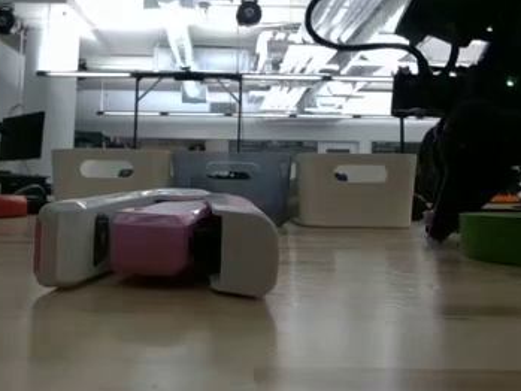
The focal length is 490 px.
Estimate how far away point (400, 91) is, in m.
0.40
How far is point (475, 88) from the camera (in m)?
0.40
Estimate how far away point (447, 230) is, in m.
0.38
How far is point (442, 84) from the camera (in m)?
0.39
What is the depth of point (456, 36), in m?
0.41
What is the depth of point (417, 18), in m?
0.41
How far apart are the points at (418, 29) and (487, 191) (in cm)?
14.7
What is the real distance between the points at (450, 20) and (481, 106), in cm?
10.1
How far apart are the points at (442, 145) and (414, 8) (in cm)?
12.0
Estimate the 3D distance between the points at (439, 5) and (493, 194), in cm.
15.6
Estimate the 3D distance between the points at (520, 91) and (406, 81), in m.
0.09
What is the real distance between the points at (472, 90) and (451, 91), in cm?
1.5
